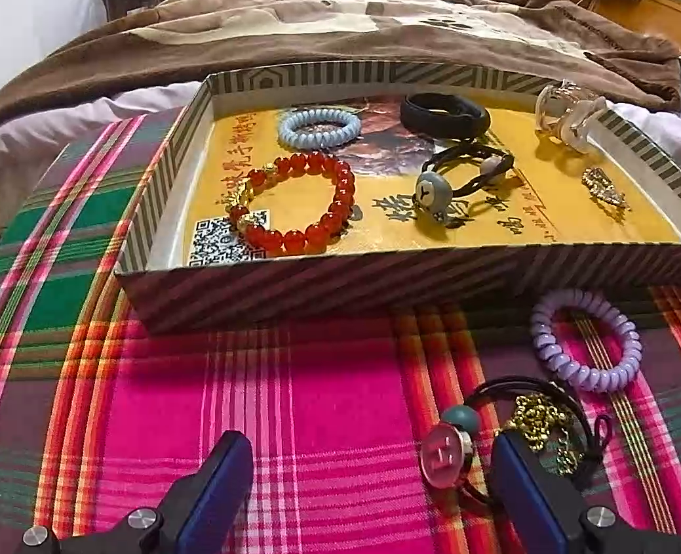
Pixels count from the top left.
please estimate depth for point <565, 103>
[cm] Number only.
23.1
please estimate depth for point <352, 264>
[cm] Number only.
13.4
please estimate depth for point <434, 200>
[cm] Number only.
18.1
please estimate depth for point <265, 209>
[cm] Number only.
20.2
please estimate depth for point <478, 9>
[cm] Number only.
137.2
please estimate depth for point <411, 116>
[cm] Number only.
26.0
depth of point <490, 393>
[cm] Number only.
13.3
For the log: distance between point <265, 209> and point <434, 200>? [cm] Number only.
8.4
